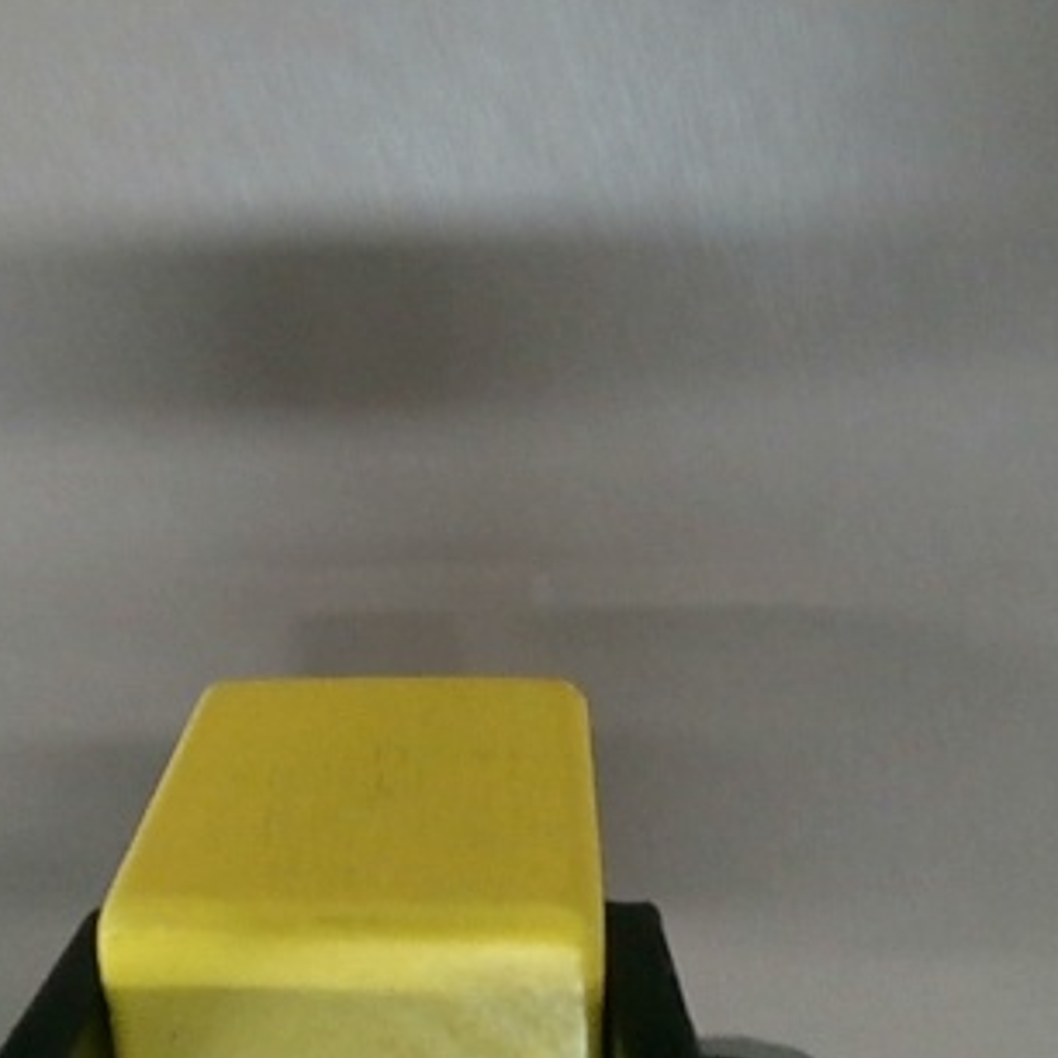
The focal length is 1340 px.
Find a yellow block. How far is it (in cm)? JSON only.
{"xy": [354, 911], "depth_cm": 13.1}
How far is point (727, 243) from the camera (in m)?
0.203
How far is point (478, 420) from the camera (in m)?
0.209
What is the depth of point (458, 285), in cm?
20.6
